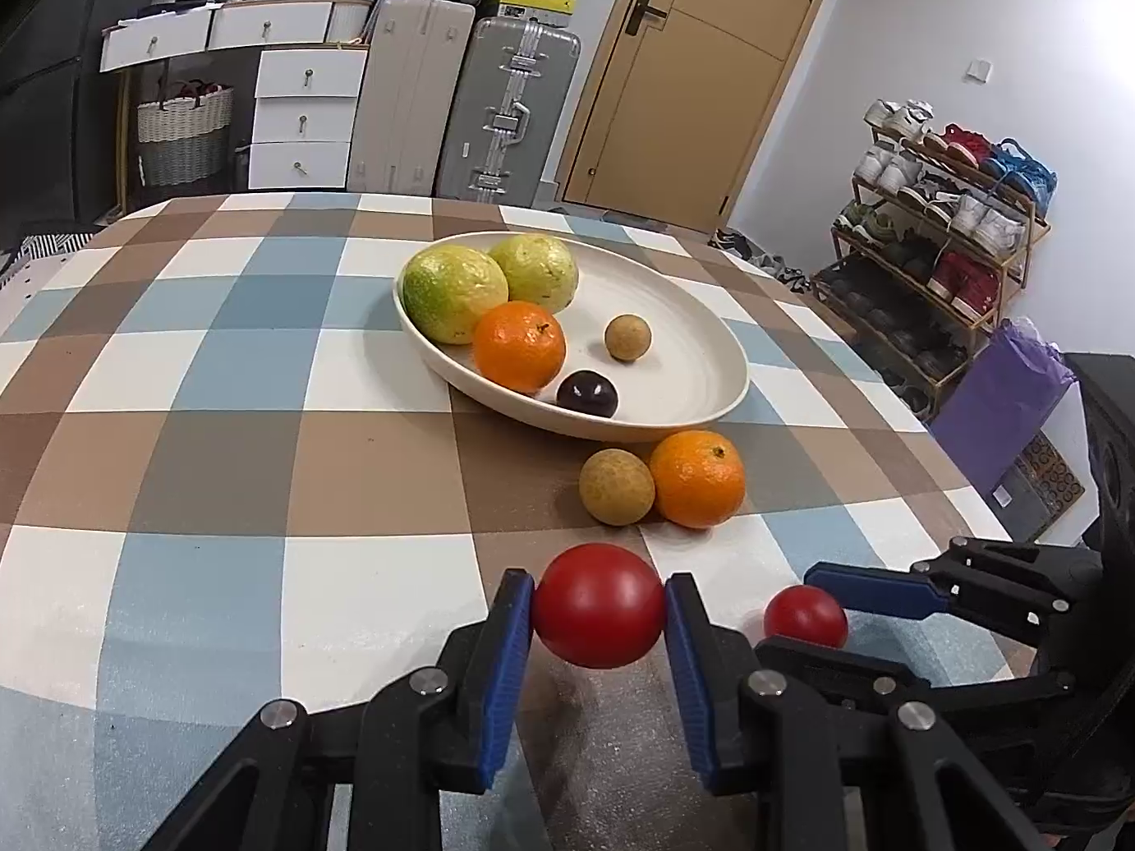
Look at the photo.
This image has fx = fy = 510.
Prompt: For my depth test, please say which of the cream plate and the big yellow-green fruit at column 449, row 287 is the farther object.
Response: The cream plate sits farther back.

Prompt: Teleop here, how wide is the red fruit at column 600, row 601 so I can set the jaws in centimetres?
Response: That'd be about 3.0 centimeters.

Prompt: Please compare the red fruit at column 600, row 601 and the shoe rack at column 951, row 238 and say which is nearer to the camera.
Response: Looks like the red fruit.

